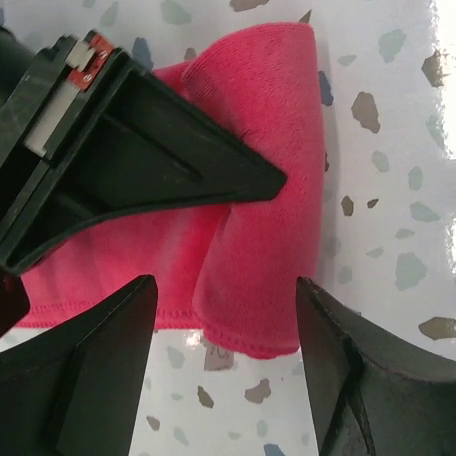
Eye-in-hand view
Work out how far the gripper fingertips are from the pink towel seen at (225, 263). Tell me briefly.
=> 3.1cm from the fingertips.
